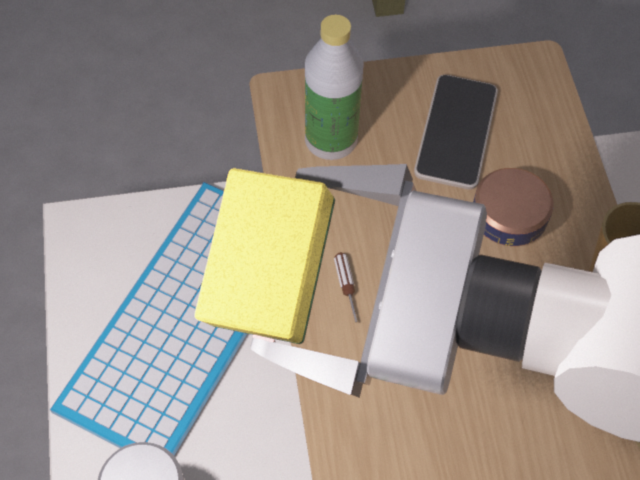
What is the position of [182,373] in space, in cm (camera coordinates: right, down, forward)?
(-13.7, 13.3, 103.3)

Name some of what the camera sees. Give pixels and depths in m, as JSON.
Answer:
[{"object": "phone", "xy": [456, 132], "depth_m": 1.197}, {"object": "sponge", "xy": [266, 255], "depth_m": 0.679}]

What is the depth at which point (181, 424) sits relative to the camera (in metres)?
1.01

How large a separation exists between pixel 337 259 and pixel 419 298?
458mm

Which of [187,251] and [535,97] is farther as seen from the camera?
[535,97]

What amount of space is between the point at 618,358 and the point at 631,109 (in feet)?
5.37

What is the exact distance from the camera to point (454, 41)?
86.80 inches

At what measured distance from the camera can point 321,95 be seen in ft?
3.57

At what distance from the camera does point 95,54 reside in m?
2.17

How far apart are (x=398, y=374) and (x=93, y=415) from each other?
1.513 ft

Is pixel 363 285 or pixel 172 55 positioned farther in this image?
pixel 172 55

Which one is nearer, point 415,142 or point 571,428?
point 571,428

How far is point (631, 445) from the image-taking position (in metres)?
1.02

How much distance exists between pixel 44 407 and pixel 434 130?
3.077 feet

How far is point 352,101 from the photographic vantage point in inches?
43.45

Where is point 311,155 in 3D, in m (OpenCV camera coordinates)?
(-0.010, -0.097, 1.188)

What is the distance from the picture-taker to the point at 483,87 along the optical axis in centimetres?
123.1

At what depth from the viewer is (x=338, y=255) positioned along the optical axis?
1107 millimetres
